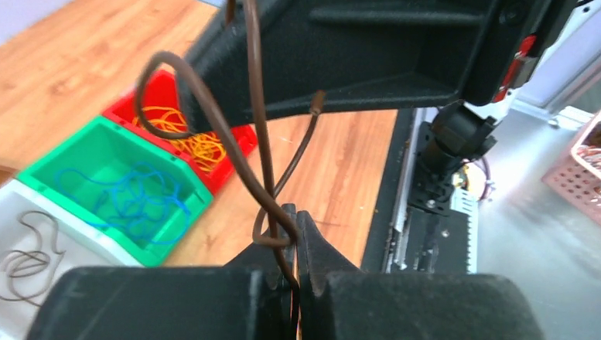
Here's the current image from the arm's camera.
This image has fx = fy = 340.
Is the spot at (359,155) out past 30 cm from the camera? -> yes
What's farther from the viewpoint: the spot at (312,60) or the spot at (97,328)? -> spot at (312,60)
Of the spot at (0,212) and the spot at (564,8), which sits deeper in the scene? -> spot at (0,212)
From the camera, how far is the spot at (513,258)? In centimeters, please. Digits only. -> 51.4
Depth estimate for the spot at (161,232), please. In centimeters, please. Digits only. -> 39.5
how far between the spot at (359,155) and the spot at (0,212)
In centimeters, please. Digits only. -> 48.9
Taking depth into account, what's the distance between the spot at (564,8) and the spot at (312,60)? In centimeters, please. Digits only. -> 7.1
